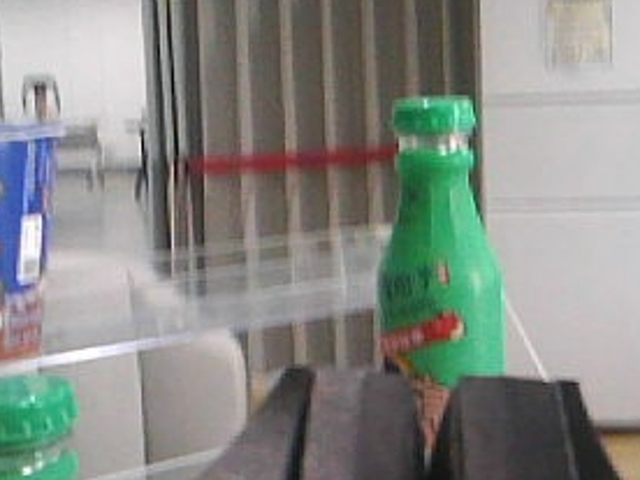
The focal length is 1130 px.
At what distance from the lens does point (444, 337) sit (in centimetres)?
56.2

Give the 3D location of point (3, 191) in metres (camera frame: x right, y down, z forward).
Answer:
(-0.141, -0.022, 0.529)

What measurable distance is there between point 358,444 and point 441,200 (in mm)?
471

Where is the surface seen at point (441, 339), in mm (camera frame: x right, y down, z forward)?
(60, 49, 562)

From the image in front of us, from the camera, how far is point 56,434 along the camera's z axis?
406 millimetres

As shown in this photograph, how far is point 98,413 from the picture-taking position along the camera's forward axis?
168.1 cm

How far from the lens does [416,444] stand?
104mm

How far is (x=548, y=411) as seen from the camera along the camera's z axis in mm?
106

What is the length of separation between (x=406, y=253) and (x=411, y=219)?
0.059 feet

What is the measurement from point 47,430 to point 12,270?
153 mm

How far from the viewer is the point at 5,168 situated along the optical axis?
0.53 meters

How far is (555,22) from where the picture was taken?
10.926 ft

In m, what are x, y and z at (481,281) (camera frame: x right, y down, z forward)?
(0.081, 0.021, 0.570)

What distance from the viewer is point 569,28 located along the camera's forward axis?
3.33 meters

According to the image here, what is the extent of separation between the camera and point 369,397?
11.0 cm
